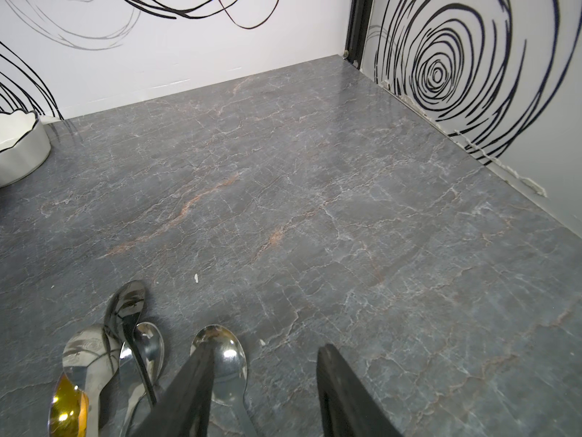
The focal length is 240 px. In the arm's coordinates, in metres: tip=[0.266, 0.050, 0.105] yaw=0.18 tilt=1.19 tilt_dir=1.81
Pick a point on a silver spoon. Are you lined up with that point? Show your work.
Silver spoon: pixel (147, 335)
Where the gripper would land if it went straight down: (285, 396)
Error right in the picture: about -0.105 m
Error up in the picture: about 0.035 m
Picture right, in the arm's axes = (cos(yaw), sin(yaw)) = (cos(0.18), sin(0.18)) = (0.984, 0.179)
Picture up, in the arm's axes = (-sin(yaw), cos(yaw)) = (-0.179, 0.984)
Move = error right * picture right + error up * picture up = -0.105 * (0.984, 0.179) + 0.035 * (-0.179, 0.984) = (-0.110, 0.016) m
New position = tip + move = (0.266, 0.050) + (-0.110, 0.016) = (0.156, 0.066) m
Distance to move = sqrt((-0.110)^2 + 0.016^2) = 0.111 m
Lined up (within 0.02 m)? 0.111 >= 0.02, so no
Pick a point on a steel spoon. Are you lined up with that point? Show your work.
Steel spoon: pixel (125, 307)
Where the gripper would land if it went straight down: (285, 396)
Error right in the picture: about -0.135 m
Error up in the picture: about 0.060 m
Picture right, in the arm's axes = (cos(yaw), sin(yaw)) = (cos(0.18), sin(0.18)) = (0.984, 0.179)
Picture up, in the arm's axes = (-sin(yaw), cos(yaw)) = (-0.179, 0.984)
Move = error right * picture right + error up * picture up = -0.135 * (0.984, 0.179) + 0.060 * (-0.179, 0.984) = (-0.144, 0.035) m
New position = tip + move = (0.266, 0.050) + (-0.144, 0.035) = (0.122, 0.085) m
Distance to move = sqrt((-0.144)^2 + 0.035^2) = 0.148 m
Lined up (within 0.02 m)? 0.148 >= 0.02, so no
